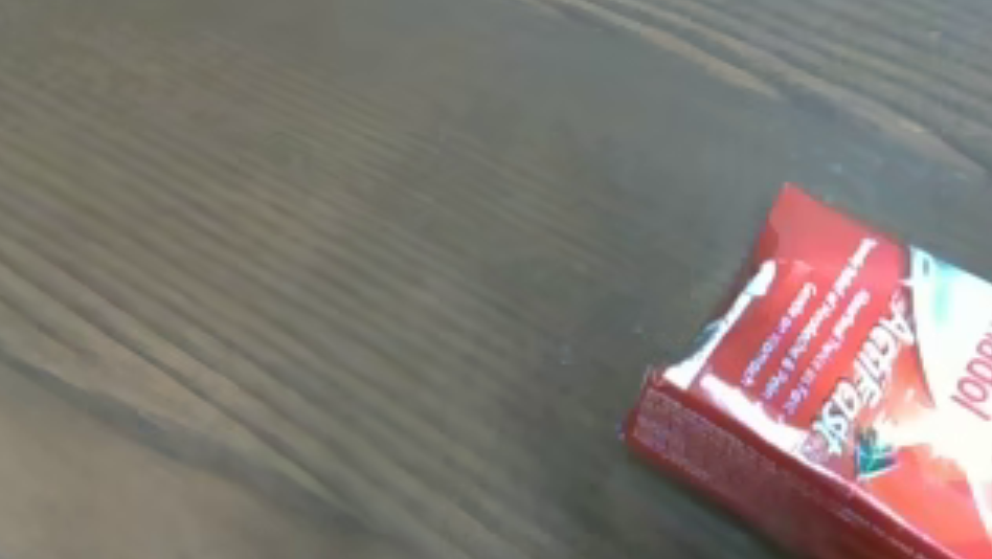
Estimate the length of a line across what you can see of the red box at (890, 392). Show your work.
Real span ~ 6.9 cm
Opposite edges: (809, 558), (951, 268)
Span in the image = sqrt((951 - 809)**2 + (558 - 268)**2) = 323 px
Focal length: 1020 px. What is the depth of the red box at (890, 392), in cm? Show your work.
Distance from the camera = focal length * real span / span in the image = 1020 * 6.9 / 323 = 21.8 cm
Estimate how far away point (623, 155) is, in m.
0.29
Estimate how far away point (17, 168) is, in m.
0.29
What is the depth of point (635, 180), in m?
0.29
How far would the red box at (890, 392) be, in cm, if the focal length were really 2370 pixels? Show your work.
Distance from the camera = focal length * real span / span in the image = 2370 * 6.9 / 323 = 50.6 cm
